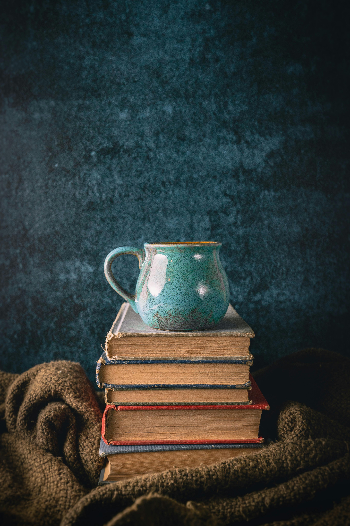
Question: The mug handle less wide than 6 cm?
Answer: Yes.

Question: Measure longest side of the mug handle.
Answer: 6.6 cm.

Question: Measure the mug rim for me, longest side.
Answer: 7.2 cm.

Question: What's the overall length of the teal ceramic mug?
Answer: 11.4 cm.

